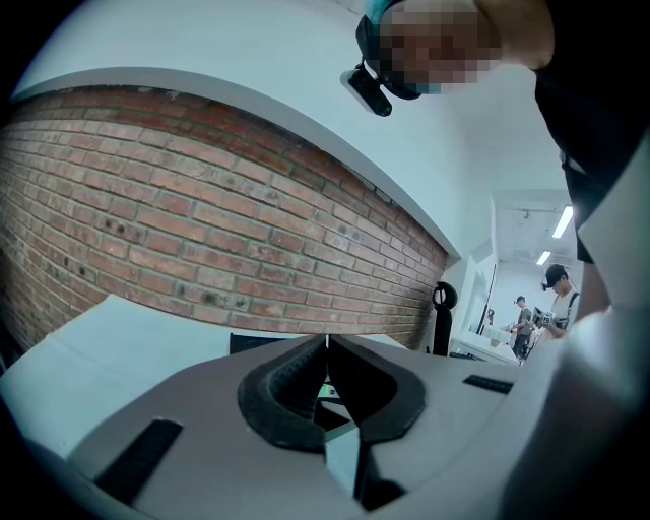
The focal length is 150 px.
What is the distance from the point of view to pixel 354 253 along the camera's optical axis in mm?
638

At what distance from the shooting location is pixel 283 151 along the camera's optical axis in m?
0.443

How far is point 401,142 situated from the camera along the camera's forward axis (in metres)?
0.523

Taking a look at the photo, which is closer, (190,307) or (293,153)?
(190,307)

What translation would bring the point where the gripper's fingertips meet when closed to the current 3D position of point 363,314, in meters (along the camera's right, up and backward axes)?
(0.172, -0.215, -0.599)

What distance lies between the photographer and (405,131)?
20.99 inches

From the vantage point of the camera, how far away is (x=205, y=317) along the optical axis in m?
0.387

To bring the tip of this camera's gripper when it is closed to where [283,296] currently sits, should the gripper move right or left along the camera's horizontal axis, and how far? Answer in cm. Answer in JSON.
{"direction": "left", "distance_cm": 15.3}

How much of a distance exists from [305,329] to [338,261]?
11.77 inches

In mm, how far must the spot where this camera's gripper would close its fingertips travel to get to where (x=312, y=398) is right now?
52

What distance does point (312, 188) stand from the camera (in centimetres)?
51.1

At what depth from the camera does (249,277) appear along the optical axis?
0.447m

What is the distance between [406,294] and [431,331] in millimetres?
631

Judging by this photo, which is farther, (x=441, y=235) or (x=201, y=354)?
(x=441, y=235)

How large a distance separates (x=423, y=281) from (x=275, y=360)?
3.807ft

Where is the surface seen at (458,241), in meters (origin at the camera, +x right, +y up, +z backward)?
(1.027, 0.139, -0.968)

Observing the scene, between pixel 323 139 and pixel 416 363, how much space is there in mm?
560

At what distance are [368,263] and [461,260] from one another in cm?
105.3

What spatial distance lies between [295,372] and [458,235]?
138.4 centimetres

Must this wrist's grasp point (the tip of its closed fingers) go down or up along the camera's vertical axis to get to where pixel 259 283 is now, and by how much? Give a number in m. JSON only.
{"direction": "down", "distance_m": 0.026}

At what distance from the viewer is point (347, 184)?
58.0 cm

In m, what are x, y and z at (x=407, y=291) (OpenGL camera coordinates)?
(0.514, -0.207, -0.887)

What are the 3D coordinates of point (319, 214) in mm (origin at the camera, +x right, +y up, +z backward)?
(-24, 160, -538)

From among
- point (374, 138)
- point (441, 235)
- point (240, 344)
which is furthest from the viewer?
point (441, 235)

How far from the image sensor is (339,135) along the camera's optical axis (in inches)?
15.14

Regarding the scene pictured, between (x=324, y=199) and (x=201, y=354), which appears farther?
(x=324, y=199)

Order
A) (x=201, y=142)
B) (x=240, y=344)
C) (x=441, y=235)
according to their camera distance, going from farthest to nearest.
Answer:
(x=441, y=235) > (x=201, y=142) > (x=240, y=344)
